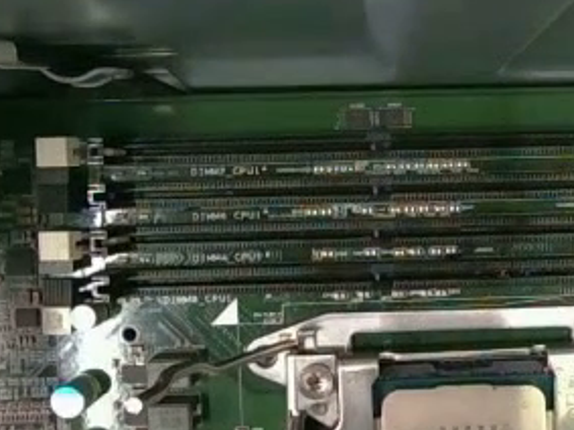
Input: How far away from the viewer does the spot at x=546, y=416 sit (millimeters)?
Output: ~184 millimeters
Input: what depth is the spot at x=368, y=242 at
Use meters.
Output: ~0.192 meters
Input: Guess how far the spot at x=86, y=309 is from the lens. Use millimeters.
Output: ~194 millimeters
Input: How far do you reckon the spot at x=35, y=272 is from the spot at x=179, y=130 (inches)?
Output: ~1.9 inches
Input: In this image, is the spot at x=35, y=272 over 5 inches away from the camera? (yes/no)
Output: yes
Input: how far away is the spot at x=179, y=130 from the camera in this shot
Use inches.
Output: ~7.8 inches
